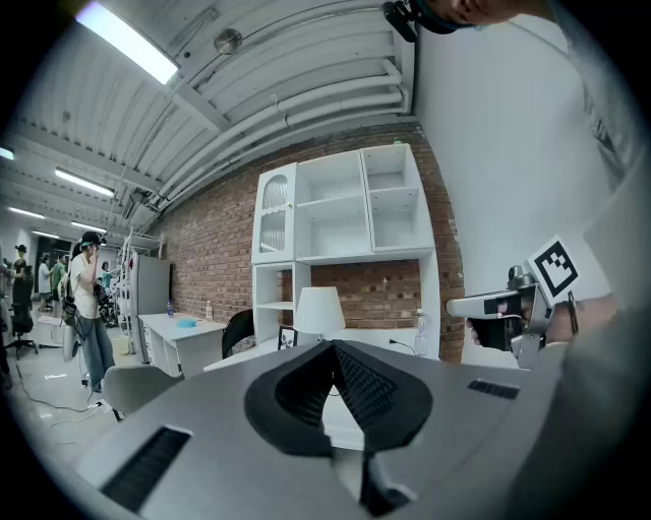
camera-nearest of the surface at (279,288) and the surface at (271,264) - The surface at (271,264)
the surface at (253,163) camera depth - 1467 mm
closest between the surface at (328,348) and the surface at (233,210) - The surface at (328,348)
